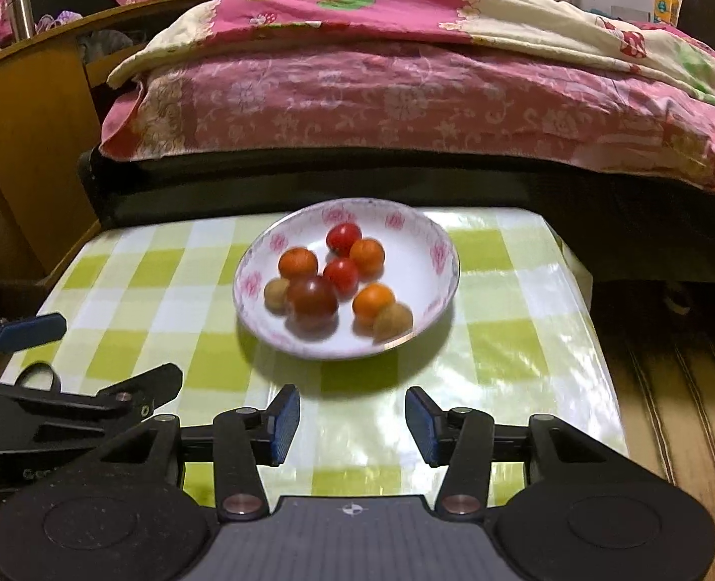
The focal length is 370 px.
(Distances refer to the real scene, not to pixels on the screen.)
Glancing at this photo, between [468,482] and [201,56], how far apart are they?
46.4 centimetres

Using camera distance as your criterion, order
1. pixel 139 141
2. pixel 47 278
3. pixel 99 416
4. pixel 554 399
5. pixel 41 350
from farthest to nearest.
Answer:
pixel 47 278, pixel 139 141, pixel 41 350, pixel 554 399, pixel 99 416

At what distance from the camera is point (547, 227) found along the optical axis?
13.78 inches

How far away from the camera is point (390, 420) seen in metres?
0.237

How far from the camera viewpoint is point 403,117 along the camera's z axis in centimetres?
34.1

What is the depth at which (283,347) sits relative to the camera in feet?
0.810

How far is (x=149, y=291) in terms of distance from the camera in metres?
0.340

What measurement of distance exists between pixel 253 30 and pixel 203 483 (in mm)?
422

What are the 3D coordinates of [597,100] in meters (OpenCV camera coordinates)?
(0.253, -0.203, 0.295)

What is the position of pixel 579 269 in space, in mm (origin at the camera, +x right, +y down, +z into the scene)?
(264, -27, 386)

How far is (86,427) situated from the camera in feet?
0.323

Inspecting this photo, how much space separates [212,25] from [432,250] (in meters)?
0.433

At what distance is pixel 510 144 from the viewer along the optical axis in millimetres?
342

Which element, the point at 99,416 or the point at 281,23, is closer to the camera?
the point at 99,416

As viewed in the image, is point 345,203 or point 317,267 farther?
point 345,203

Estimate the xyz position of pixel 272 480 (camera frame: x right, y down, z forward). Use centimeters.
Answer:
(-5.4, 12.1, 21.2)

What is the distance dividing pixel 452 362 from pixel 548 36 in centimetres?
37.5

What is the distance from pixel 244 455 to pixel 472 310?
25.2cm

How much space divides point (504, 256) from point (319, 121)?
8.81 inches

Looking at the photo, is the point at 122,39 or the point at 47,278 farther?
the point at 122,39

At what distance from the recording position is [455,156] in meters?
0.361

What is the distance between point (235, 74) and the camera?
1.101 feet

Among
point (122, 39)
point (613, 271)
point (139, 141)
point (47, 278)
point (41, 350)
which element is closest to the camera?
point (41, 350)
